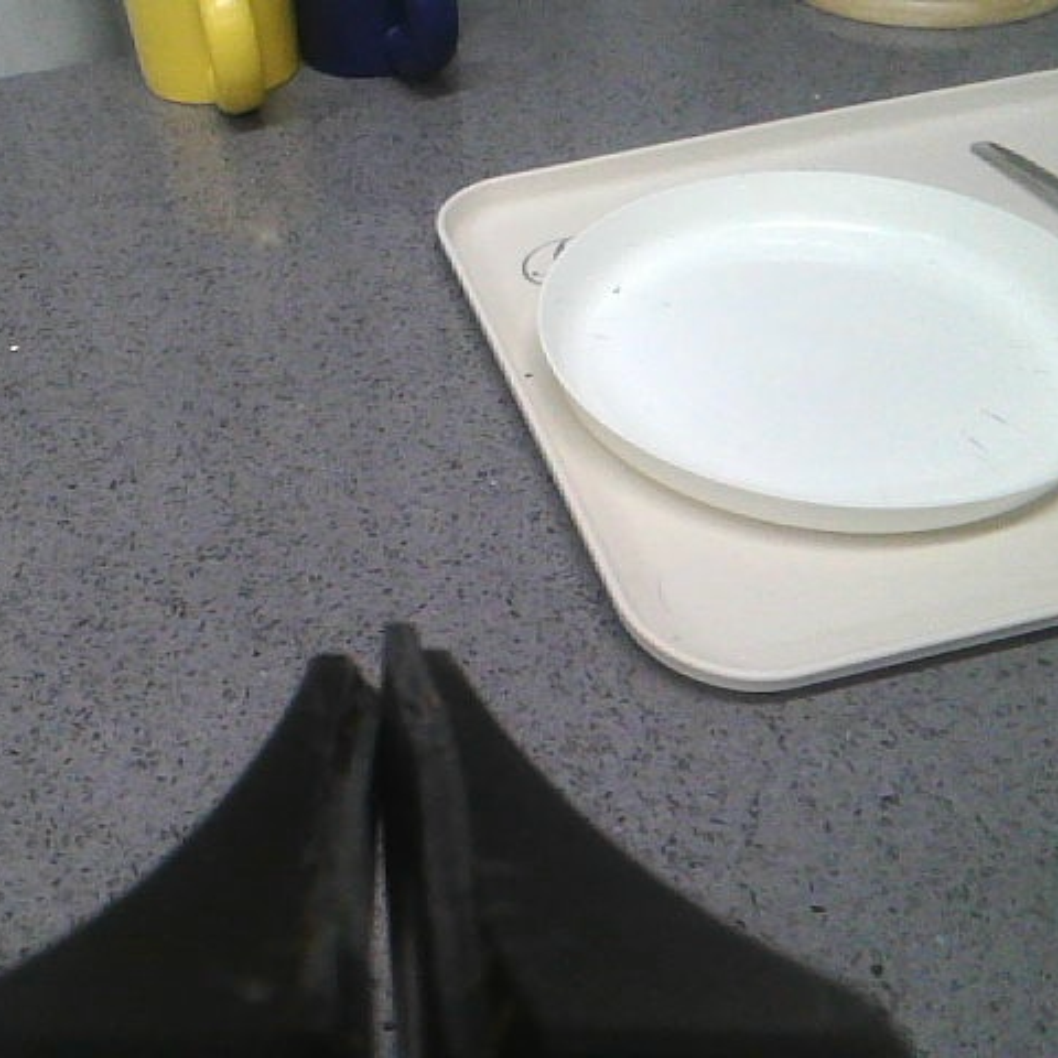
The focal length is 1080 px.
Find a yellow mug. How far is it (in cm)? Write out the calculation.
Location: (221, 54)
Edges: (139, 57), (296, 57)
Size in pixels = 296 − 139 = 157 px
Real size ≈ 8.2 cm
Distance = focal length × real size ÷ size in pixels = 1080 × 8.2 ÷ 157 = 56.4 cm
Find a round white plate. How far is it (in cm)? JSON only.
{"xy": [818, 351], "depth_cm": 36.9}
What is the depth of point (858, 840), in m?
0.247
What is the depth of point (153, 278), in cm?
45.2
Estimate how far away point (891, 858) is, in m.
0.243
